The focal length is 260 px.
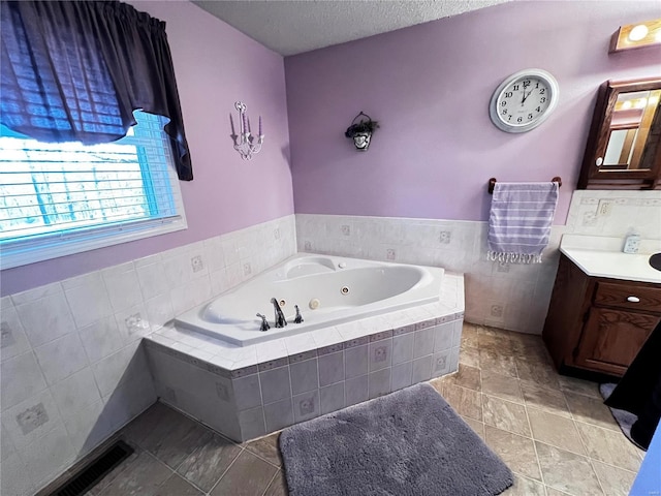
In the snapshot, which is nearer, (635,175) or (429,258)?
(635,175)

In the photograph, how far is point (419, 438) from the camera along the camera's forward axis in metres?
1.36

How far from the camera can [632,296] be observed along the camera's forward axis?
56.3 inches

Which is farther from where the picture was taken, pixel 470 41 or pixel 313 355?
pixel 470 41

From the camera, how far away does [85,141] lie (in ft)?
3.76

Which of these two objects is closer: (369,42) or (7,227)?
(7,227)

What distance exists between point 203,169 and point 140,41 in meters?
0.68

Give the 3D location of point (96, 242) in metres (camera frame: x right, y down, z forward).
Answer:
(-1.13, -0.03, 1.28)

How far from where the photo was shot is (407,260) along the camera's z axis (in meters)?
2.43

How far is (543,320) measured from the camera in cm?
212

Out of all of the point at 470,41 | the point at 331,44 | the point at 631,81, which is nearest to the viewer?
the point at 631,81

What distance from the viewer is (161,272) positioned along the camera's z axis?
1.57m

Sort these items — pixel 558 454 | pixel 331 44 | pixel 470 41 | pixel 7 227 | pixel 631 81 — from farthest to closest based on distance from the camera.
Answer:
pixel 331 44, pixel 470 41, pixel 631 81, pixel 558 454, pixel 7 227

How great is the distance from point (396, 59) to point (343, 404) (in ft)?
8.06

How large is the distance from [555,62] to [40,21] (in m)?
2.64

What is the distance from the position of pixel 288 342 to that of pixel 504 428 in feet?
4.07

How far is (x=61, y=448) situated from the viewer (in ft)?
4.08

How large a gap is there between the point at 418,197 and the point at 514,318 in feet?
4.21

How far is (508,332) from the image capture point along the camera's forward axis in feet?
7.27

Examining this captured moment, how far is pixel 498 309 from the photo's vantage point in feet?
7.32

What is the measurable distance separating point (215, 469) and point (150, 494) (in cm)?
27

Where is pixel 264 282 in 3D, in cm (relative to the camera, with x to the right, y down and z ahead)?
(-52, 28, 211)

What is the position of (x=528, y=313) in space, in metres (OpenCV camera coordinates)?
(1.61, 0.53, 2.15)
